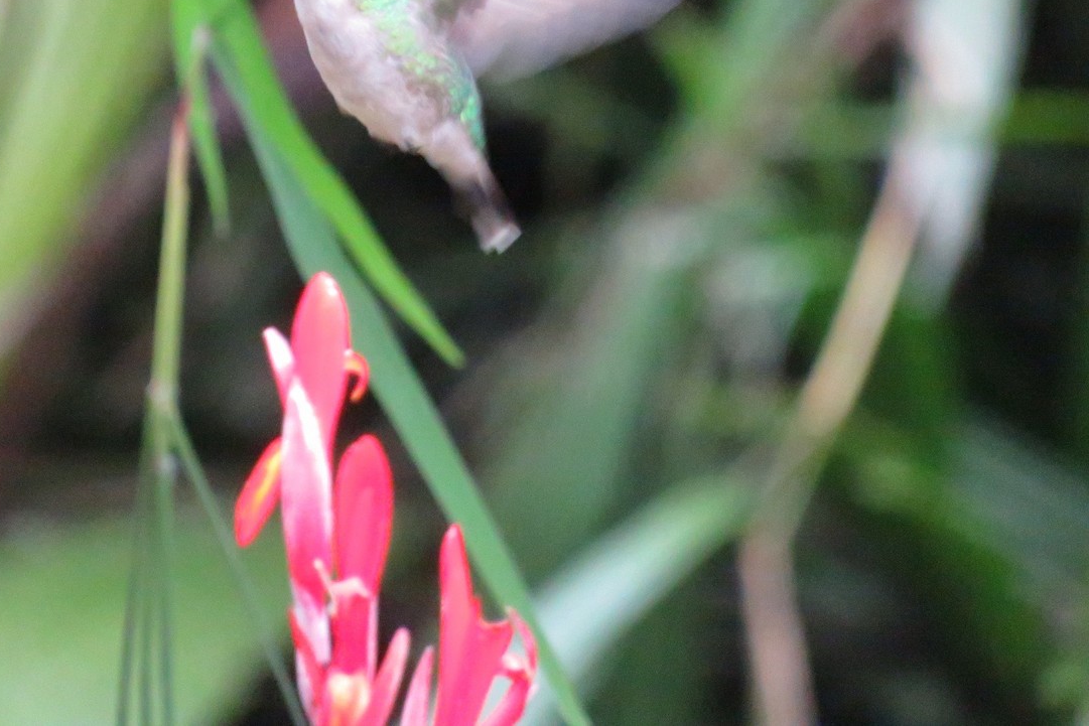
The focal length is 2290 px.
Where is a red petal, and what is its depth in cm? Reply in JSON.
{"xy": [307, 506], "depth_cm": 28.9}
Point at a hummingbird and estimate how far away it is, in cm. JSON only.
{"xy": [479, 9], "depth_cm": 38.1}
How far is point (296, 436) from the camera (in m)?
0.290
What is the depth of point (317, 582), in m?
0.292
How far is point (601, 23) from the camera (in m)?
0.368
